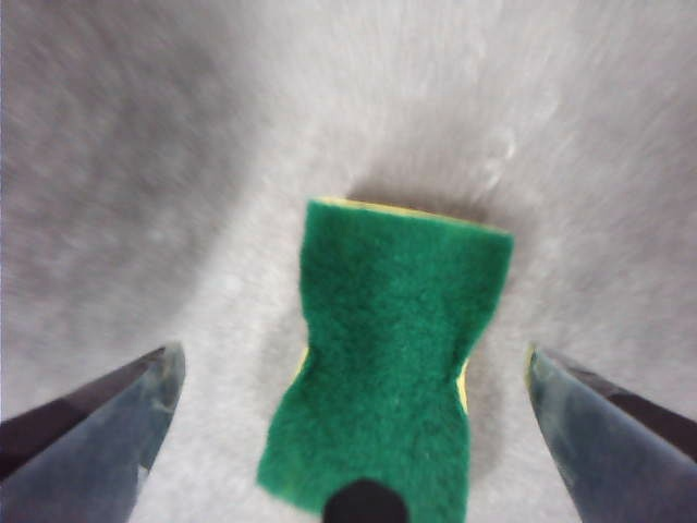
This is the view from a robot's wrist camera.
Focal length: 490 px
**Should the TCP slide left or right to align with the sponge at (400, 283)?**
I'm going with right.

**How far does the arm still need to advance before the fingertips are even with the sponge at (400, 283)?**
I'd say 2.3 centimeters.

